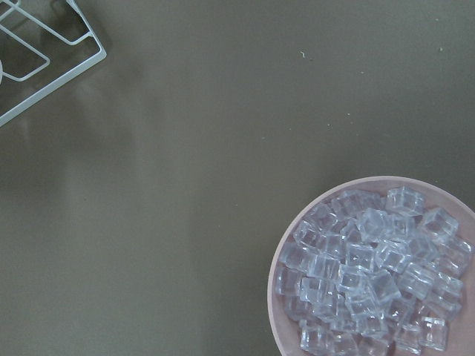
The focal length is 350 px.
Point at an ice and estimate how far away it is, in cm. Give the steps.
Location: (404, 200)
Opposite edges: (388, 196), (424, 205)
Size in the image = sqrt((424 - 388)^2 + (205 - 196)^2) = 37 px
Physical size: about 3.1 cm
Distance from the camera = focal length * physical size / size in the image = 350 * 3.1 / 37 = 29.3 cm
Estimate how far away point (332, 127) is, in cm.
38.5
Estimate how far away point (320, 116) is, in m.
0.386
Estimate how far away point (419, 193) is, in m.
0.299
